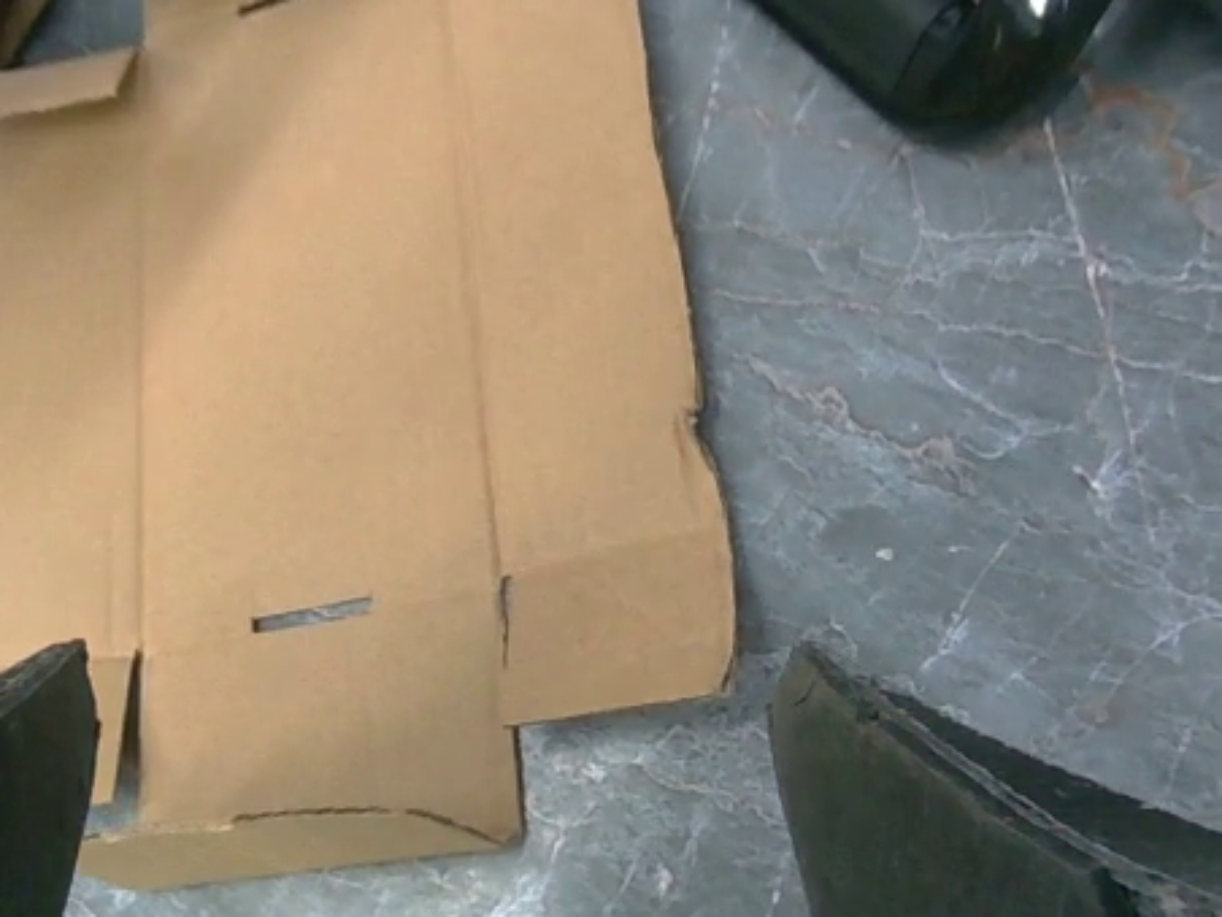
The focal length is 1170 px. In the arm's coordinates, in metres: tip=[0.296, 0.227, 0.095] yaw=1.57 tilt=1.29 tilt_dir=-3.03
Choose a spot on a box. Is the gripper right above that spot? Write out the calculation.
Box: at (158, 353)
Where the gripper would land: (599, 779)
Offset right in the picture: about -0.111 m
Offset up in the picture: about 0.116 m
Picture right, in the arm's axes = (cos(yaw), sin(yaw)) = (cos(1.57), sin(1.57)) = (0.001, 1.000)
Picture up, in the arm's axes = (-sin(yaw), cos(yaw)) = (-1.000, 0.001)
Move = offset right * picture right + offset up * picture up = -0.111 * (0.001, 1.000) + 0.116 * (-1.000, 0.001) = (-0.116, -0.111) m
New position = tip + move = (0.296, 0.227) + (-0.116, -0.111) = (0.180, 0.116) m
Distance to move = sqrt((-0.116)^2 + (-0.111)^2) = 0.161 m
Lined up (within 0.02 m)? 0.161 >= 0.02, so no
